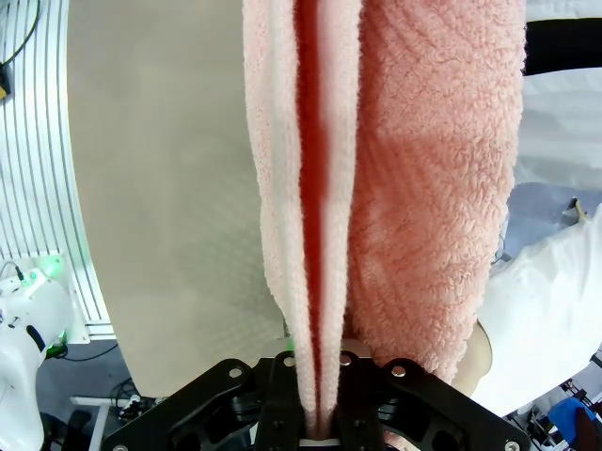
From the viewpoint of this photo, the surface at 174,363 is 61.6 cm away.
The surface at 47,339 has a depth from the camera of 53.1 cm.
The distance from the camera to the surface at 153,334 is 58.5 cm.
In terms of distance to the camera, between the surface at 55,425 and the surface at 513,383 the larger belongs to the surface at 55,425.
